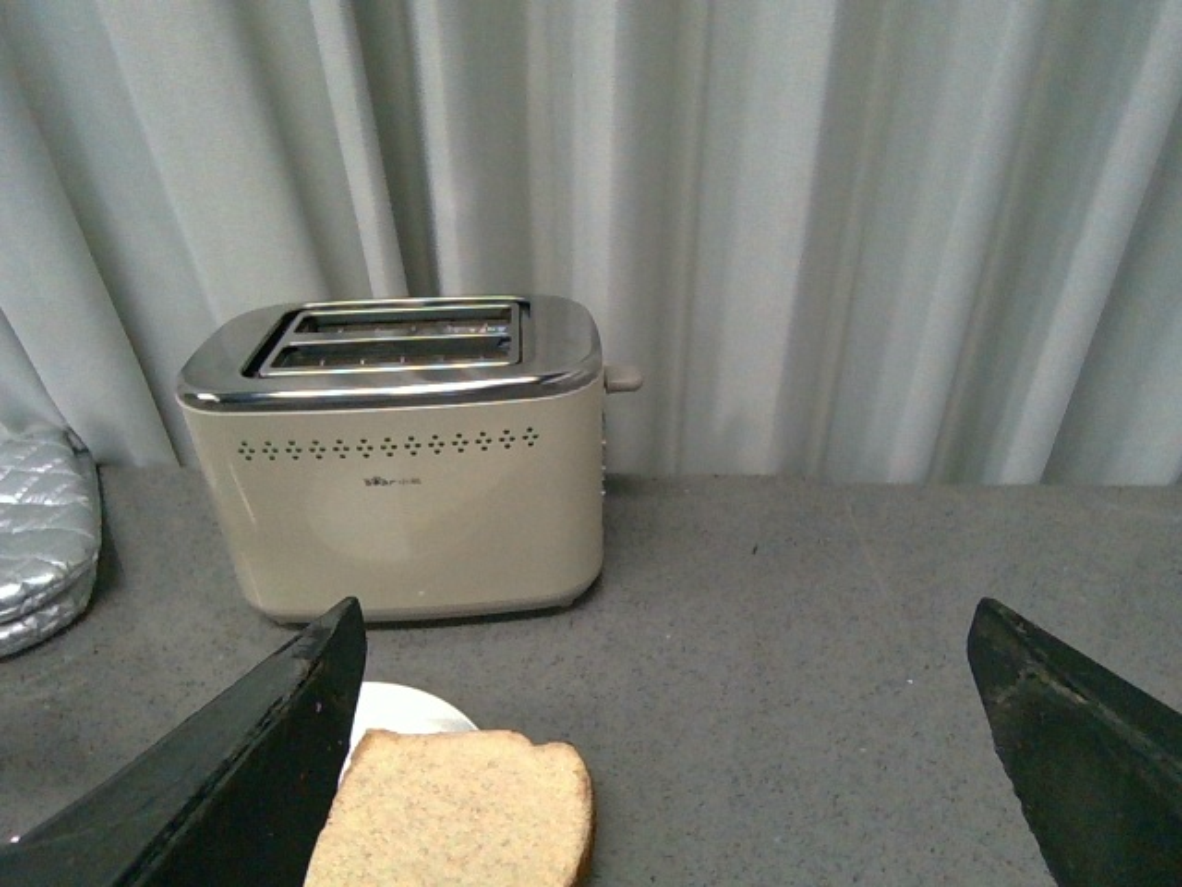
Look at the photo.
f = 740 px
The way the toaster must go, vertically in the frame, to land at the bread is down.
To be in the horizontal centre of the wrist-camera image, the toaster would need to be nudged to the right.
